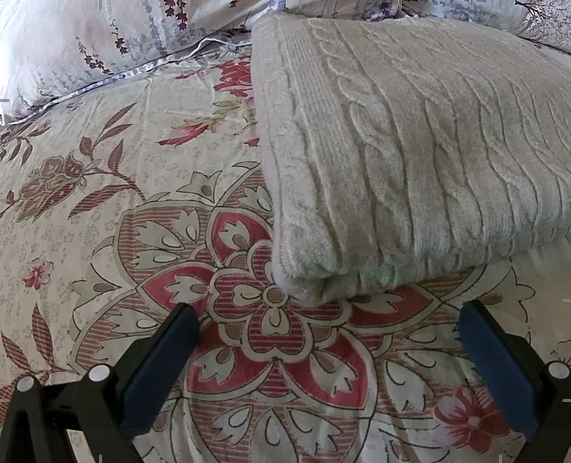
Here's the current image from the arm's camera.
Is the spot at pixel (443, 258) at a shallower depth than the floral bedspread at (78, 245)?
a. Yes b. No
a
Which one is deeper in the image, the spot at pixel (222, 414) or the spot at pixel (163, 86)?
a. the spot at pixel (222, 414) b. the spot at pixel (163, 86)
b
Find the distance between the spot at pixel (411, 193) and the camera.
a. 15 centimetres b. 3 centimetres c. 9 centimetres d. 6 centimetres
c
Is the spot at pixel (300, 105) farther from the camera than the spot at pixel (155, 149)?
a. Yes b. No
b
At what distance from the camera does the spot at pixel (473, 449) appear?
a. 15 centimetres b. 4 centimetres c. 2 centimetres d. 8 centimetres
d
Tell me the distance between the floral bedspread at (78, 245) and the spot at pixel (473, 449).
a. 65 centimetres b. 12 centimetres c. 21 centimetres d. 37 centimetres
c
